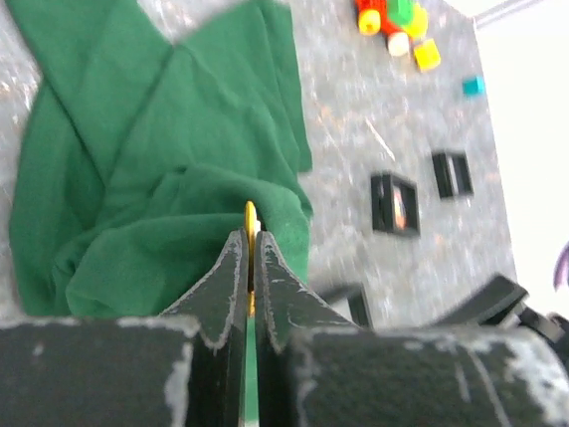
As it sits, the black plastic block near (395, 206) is 27 mm tall.
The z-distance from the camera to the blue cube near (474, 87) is 727 mm.
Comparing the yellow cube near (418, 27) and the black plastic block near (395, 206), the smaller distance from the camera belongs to the black plastic block.
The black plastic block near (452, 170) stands 19 mm high.
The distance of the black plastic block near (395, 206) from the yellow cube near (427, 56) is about 272 mm.
